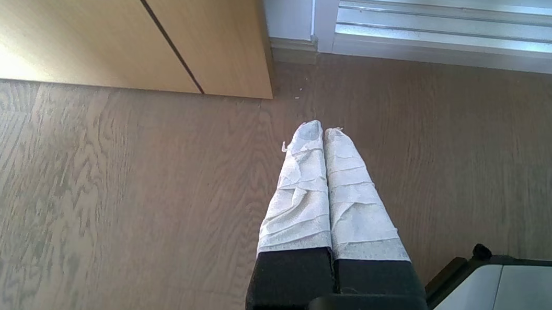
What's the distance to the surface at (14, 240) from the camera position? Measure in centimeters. That's 72.8 centimeters.
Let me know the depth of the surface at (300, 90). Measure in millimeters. The depth is 770 millimeters.
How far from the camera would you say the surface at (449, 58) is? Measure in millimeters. 747 millimeters from the camera.
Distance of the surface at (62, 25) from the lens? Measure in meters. 0.551 meters, roughly.
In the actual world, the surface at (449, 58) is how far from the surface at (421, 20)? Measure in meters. Around 0.108 meters.
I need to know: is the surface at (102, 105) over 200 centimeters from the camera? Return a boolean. False
